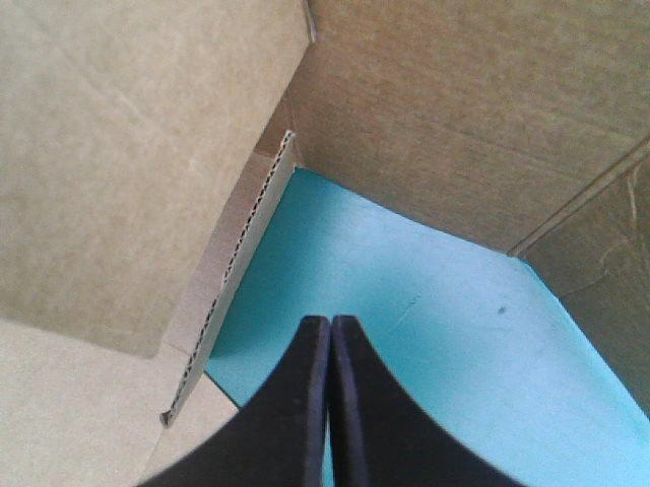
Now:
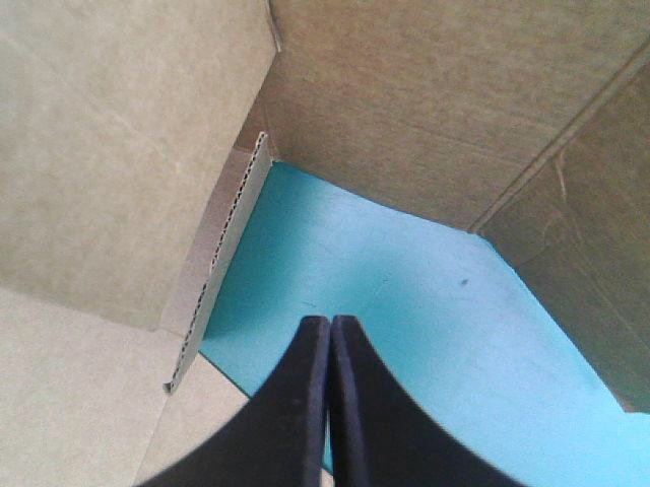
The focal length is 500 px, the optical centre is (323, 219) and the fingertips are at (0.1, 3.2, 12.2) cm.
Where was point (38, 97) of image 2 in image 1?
[20, 62]
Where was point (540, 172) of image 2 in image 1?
[605, 191]
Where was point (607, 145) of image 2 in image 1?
out of view
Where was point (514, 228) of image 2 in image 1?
[564, 253]
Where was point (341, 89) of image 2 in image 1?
[380, 87]
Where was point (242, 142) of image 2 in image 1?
[263, 144]
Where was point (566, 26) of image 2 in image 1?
out of view
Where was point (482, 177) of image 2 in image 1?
[534, 193]
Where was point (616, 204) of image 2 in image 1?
out of view
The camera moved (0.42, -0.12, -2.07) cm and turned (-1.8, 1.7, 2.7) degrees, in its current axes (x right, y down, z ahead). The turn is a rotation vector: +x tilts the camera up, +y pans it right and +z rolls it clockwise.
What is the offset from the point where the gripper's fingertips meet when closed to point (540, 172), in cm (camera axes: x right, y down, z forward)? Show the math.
In image 1: (605, 191)
Lens distortion: small
With the camera's turn undone = (605, 191) rotated by (1.8, -1.7, -2.7) degrees = (585, 163)
Parallax in x = 585 - 540 = 45 px
Pixels from centre = 585 - 323 = 262 px
Depth = (focal length * move right - pixels from centre * move ahead) / parallax = (500 * 0.42 - 262 * (-2.07)) / 45 = (210 - (-542.34)) / 45 = 752.34 / 45 = 16.7 cm
Right of the camera = (x - centre x) * depth / focal length = (540 - 323) * 16.7 / 500 = 7.2 cm
Down from the camera = (y - centre y) * depth / focal length = (172 - 219) * 16.7 / 500 = -1.6 cm
Offset = (right, down, depth) - fingertips = (7.2, -1.6, 16.7) - (0.1, 3.2, 12.2) = (7.1, -4.8, 4.5) cm
Would closing now pinch that exact spot? no
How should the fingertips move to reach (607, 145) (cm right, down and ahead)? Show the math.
In image 1: out of view, so can't triangulate
Estimated depth ~ 13.2 cm
Right of the camera = (x - centre x) * depth / focal length = (607 - 323) * 13.2 / 500 = 7.5 cm
Down from the camera = (y - centre y) * depth / focal length = (145 - 219) * 13.2 / 500 = -2.0 cm
Offset = (right, down, depth) - fingertips = (7.5, -2.0, 13.2) - (0.1, 3.2, 12.2) = (7.4, -5.2, 1.0) cm
Would closing now pinch that exact spot? no
